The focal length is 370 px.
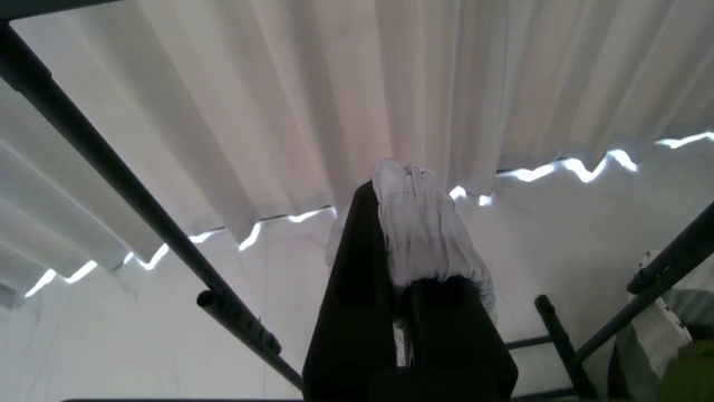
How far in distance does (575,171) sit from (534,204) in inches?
9.61

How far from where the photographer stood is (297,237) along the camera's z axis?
1.439 metres

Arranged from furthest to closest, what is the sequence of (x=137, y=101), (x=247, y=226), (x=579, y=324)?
(x=247, y=226) → (x=579, y=324) → (x=137, y=101)

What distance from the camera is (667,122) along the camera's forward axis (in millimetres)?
1273

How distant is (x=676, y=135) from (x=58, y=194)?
7.451ft

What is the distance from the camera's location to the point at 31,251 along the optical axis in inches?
52.73

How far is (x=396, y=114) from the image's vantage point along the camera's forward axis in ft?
3.741

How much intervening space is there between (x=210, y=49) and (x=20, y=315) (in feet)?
4.356

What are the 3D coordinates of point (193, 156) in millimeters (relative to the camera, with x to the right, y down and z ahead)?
(-512, -146, 1142)

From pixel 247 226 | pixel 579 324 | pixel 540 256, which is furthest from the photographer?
pixel 247 226

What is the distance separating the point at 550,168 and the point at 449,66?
0.738 m

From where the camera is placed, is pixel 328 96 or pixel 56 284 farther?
pixel 56 284

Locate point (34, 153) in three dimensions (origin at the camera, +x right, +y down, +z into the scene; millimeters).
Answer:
(-955, -148, 1065)

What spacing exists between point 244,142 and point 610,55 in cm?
115.1

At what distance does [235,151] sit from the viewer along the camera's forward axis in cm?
120.1

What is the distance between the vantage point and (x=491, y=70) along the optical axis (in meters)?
1.028

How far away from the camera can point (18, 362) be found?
1278mm

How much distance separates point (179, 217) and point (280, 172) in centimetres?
46.0

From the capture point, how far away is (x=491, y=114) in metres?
1.136

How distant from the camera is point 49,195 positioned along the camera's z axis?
118.6cm

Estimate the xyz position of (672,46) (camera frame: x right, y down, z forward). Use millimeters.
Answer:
(933, -462, 1062)

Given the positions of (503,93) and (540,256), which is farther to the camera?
(540,256)

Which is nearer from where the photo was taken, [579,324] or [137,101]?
[137,101]
